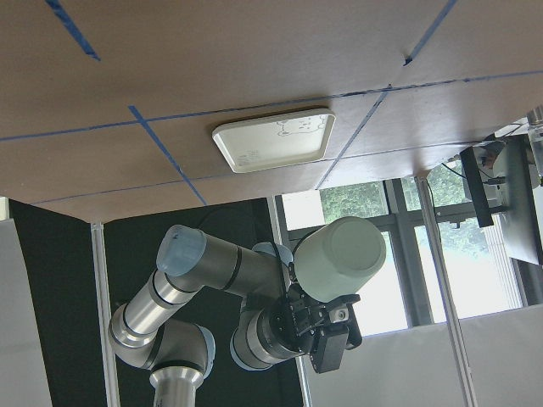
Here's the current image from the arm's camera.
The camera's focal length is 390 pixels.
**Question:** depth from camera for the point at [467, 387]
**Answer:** 1289 mm.

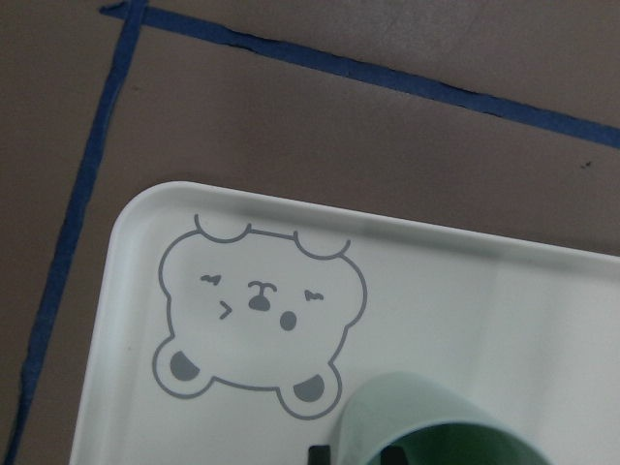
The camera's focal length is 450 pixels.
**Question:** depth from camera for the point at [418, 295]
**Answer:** 221 mm.

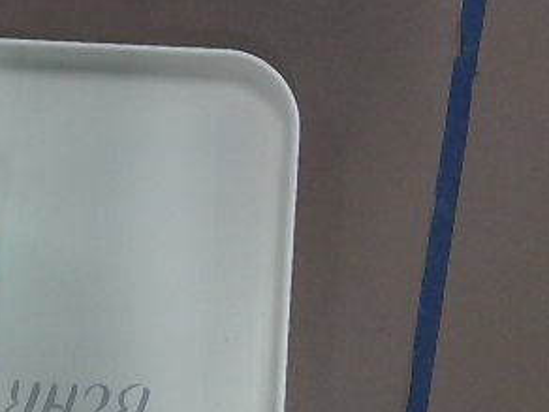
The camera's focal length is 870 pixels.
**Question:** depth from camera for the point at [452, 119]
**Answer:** 394 mm.

